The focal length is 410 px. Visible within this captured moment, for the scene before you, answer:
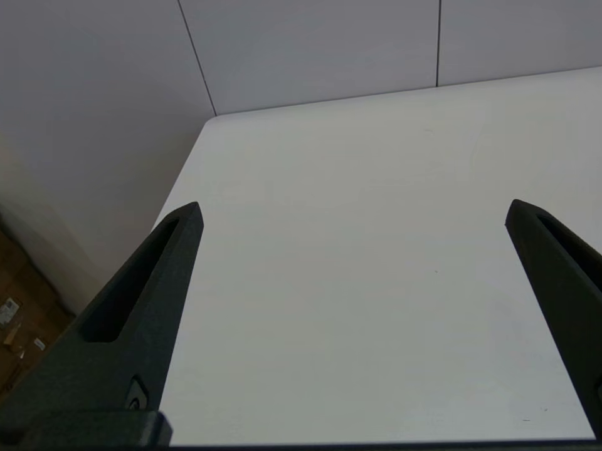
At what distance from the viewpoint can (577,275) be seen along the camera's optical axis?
0.271 ft

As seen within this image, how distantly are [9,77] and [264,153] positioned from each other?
1.543 feet

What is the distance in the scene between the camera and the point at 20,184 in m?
0.928

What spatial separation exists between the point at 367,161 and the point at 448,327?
276mm

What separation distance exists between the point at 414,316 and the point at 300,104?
1.595 ft

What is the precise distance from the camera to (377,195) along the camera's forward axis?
481mm

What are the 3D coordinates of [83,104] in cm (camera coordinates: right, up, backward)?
(-38.1, 21.3, -74.2)

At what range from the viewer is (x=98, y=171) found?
0.832 meters

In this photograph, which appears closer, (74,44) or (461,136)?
(461,136)

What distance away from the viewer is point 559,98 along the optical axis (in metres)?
0.594

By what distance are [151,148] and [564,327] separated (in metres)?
0.804

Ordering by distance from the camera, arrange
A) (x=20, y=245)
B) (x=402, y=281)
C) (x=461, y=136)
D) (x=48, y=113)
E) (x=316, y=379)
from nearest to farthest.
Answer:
(x=316, y=379), (x=402, y=281), (x=461, y=136), (x=48, y=113), (x=20, y=245)

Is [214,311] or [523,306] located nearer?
[523,306]

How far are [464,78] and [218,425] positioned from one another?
654 millimetres

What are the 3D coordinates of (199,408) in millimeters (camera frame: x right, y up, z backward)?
(-78, -141, -314)

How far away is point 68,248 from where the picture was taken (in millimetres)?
1051

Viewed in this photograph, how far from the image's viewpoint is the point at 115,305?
0.291ft

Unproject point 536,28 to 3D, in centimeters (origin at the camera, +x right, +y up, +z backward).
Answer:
(38.0, 31.9, -62.5)

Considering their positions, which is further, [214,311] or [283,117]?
[283,117]

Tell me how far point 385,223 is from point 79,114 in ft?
2.013

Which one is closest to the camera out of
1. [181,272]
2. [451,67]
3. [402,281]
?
[181,272]

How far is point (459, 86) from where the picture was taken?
674mm

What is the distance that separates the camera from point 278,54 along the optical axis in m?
0.673
